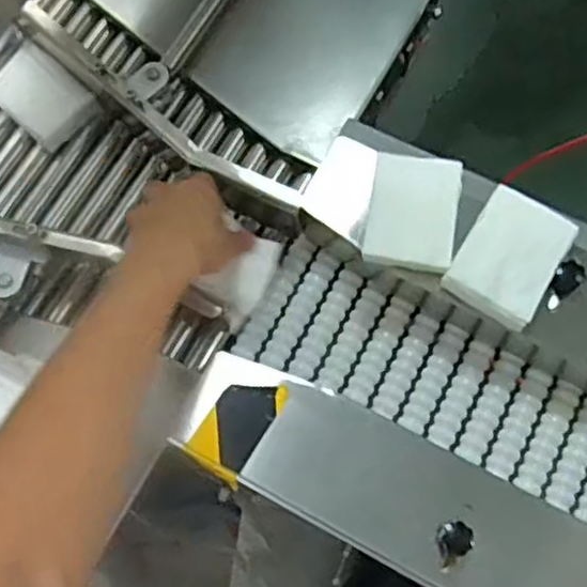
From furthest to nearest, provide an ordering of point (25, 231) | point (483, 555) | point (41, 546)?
point (25, 231), point (483, 555), point (41, 546)

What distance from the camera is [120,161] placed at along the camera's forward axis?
719mm

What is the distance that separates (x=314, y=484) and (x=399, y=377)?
0.14 meters

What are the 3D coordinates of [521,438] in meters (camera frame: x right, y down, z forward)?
(0.194, 0.125, 0.642)

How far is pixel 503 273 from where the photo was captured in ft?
2.00

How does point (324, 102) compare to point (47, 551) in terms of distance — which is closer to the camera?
point (47, 551)

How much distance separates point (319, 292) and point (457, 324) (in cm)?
12.8

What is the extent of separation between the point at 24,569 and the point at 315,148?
1.593 ft

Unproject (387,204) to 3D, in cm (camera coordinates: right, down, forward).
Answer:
(7.9, -7.5, 63.4)

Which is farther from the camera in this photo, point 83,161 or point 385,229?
point 83,161

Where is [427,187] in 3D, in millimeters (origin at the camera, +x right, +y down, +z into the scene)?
(112, -89, 630)

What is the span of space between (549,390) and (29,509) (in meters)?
0.46

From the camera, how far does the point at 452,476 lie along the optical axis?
56.8 cm

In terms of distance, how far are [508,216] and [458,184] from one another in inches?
1.92

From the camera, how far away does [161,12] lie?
85.2cm

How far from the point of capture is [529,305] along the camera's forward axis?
0.60m

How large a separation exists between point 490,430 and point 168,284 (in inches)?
12.63

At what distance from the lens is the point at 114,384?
17.39 inches

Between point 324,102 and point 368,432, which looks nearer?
point 368,432

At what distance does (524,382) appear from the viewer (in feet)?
2.17

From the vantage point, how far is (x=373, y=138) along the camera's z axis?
0.67m

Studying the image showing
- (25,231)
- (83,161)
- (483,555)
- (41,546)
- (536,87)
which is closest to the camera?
(41,546)

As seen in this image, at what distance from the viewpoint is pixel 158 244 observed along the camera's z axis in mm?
503
